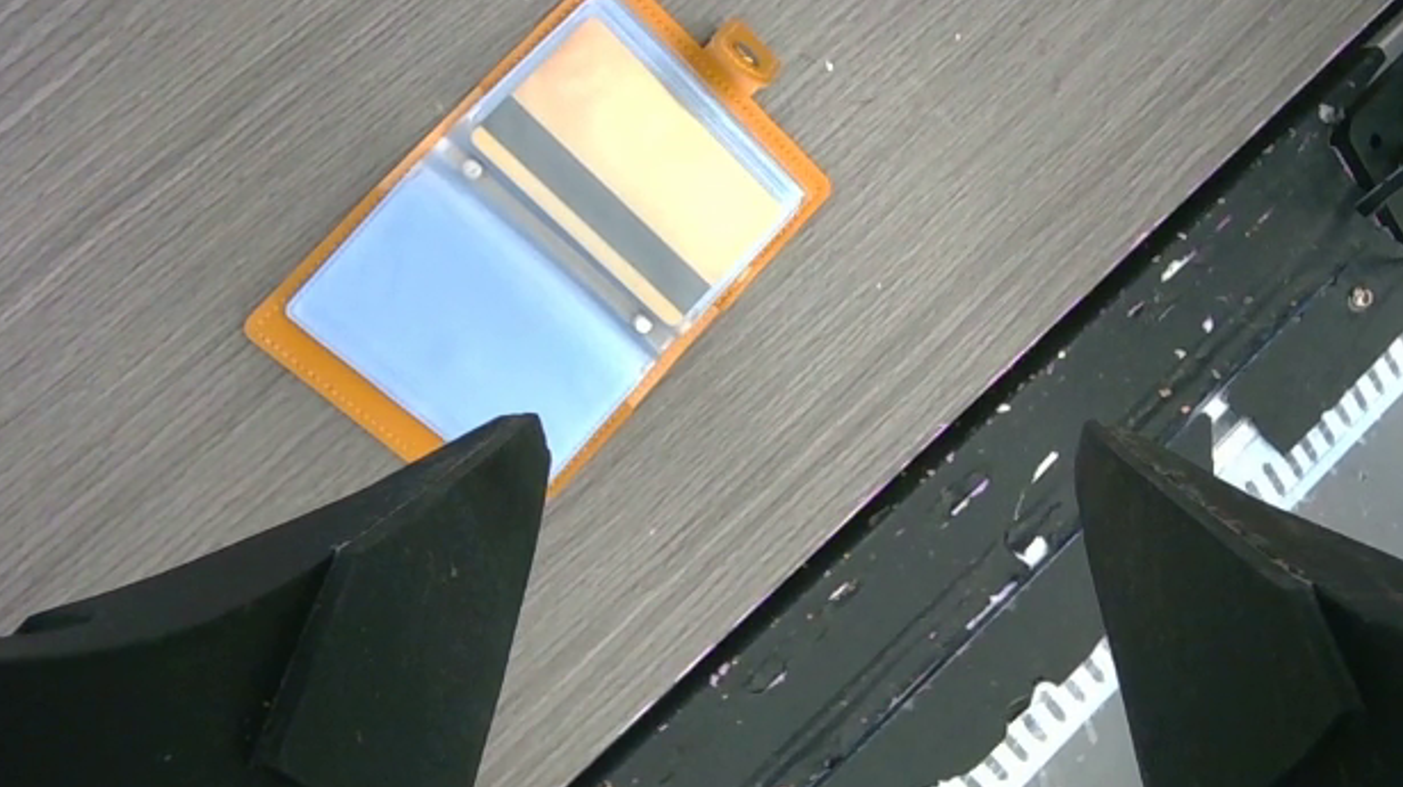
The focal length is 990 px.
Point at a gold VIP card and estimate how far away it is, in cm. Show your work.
Location: (573, 224)
Edge pixels: (374, 432), (756, 39)
Apparent size = sqrt((756 - 374)^2 + (432 - 39)^2) = 548 px
True size ≈ 17.0 cm
Distance = focal length * true size / apparent size = 990 * 17.0 / 548 = 30.7 cm
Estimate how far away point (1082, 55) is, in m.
0.367
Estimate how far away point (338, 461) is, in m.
0.303
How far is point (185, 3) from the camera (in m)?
0.279
